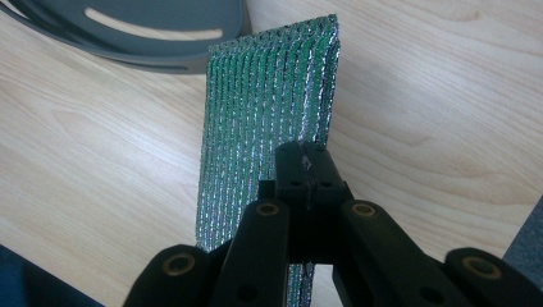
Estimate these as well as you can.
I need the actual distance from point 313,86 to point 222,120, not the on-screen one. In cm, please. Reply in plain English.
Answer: The Euclidean distance from point 313,86 to point 222,120 measures 7.5 cm.
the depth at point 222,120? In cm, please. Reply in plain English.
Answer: Relative to the camera, point 222,120 sits at a depth of 16.8 cm.
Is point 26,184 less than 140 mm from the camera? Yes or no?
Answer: no
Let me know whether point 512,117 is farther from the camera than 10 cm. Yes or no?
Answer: yes
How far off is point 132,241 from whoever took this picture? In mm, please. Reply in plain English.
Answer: Relative to the camera, point 132,241 sits at a depth of 234 mm.
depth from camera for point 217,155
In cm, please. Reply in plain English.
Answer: Along the camera's viewing axis, point 217,155 is 17.1 cm out.
